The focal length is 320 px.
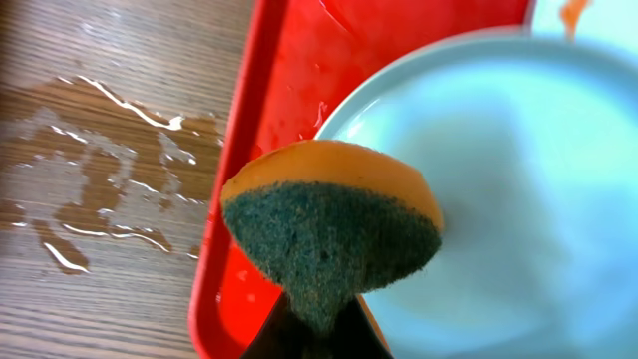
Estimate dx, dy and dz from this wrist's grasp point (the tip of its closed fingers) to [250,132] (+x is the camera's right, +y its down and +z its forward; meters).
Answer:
(-0.037, -0.061, 0.085)

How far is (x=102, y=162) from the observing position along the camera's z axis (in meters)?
0.178

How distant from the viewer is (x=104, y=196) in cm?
18.2

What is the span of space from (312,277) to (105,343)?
0.647ft

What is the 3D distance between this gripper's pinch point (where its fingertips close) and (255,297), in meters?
0.120

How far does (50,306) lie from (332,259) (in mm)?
208

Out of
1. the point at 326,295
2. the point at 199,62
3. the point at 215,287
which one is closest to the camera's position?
the point at 326,295

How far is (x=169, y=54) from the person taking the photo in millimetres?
172

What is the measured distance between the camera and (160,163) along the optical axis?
0.181 m

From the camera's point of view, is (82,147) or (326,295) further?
(82,147)

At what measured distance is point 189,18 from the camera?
0.558 feet

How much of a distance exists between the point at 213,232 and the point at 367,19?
0.478ft

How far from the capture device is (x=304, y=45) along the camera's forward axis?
177 mm

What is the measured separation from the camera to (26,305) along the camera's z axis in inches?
7.43

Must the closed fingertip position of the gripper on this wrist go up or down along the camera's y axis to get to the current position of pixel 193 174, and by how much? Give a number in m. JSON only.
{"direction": "up", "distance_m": 0.037}

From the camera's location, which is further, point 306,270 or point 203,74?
point 203,74

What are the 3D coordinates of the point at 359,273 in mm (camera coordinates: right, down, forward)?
(9, 22, 75)

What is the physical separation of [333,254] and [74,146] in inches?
6.87

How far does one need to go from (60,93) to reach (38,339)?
148 millimetres

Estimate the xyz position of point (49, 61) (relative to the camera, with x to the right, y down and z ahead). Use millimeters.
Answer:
(-141, -62, 167)

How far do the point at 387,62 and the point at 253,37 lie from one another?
0.074 metres

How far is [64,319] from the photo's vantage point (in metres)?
0.192

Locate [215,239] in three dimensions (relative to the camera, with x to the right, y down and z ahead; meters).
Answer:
(-0.059, 0.033, 0.182)

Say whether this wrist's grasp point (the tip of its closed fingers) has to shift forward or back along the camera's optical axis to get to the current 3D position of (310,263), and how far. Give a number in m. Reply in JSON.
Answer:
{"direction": "back", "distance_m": 0.021}

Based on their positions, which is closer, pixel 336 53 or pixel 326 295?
pixel 326 295

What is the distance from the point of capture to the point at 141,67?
0.172 meters

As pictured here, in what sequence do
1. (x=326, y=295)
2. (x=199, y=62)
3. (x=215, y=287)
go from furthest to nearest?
1. (x=215, y=287)
2. (x=199, y=62)
3. (x=326, y=295)
